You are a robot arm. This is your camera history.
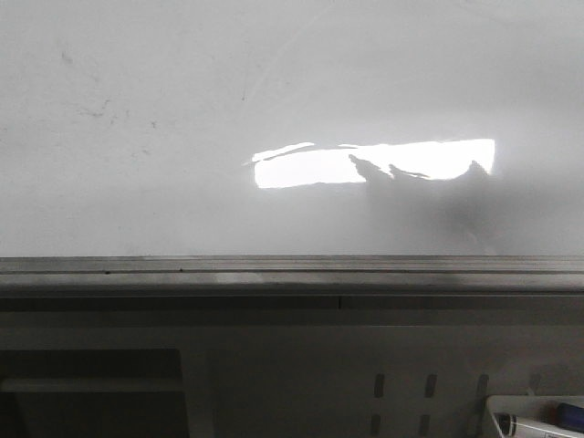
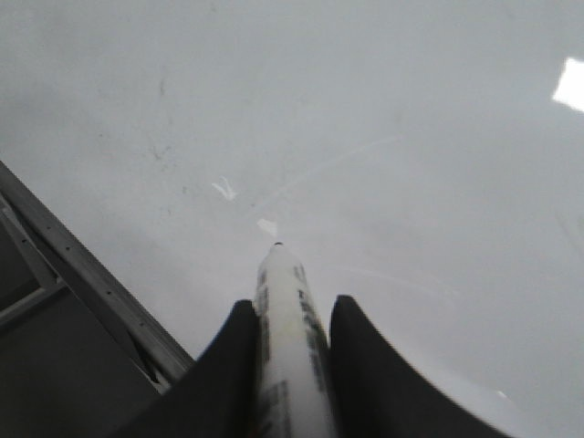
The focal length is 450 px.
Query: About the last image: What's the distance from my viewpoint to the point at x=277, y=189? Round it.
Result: Roughly 29cm
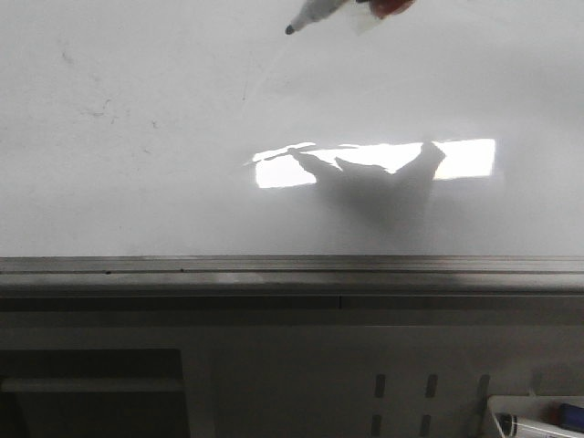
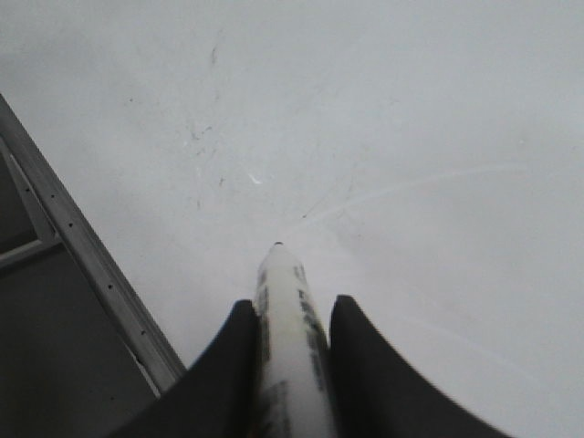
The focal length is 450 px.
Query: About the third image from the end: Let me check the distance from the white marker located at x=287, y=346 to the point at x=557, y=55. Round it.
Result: Roughly 22cm
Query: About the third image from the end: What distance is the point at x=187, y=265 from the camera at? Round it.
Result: Roughly 32cm
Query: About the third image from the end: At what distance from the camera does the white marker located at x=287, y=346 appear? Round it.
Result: Roughly 9cm
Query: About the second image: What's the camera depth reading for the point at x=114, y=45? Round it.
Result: Roughly 39cm
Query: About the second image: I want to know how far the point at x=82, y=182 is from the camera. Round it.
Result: Roughly 39cm
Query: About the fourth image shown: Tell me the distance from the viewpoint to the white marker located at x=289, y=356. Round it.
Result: Roughly 9cm
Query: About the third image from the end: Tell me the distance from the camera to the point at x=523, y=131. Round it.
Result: Roughly 23cm
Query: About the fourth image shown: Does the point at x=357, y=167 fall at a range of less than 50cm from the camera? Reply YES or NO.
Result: YES
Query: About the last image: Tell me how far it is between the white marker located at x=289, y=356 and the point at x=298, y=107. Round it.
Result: Roughly 19cm
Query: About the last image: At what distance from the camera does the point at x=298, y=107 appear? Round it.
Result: Roughly 26cm
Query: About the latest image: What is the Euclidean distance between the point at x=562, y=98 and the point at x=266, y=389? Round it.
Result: Roughly 19cm
